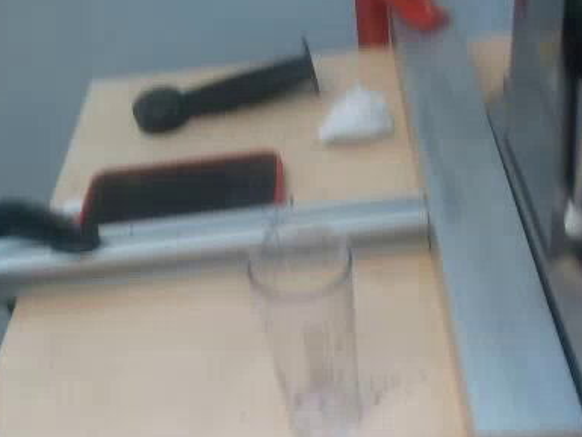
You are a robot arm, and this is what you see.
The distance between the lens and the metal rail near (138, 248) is 0.603 m.
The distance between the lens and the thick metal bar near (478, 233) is 0.534 m.
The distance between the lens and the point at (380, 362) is 0.536 m.
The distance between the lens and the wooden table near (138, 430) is 0.519 m.
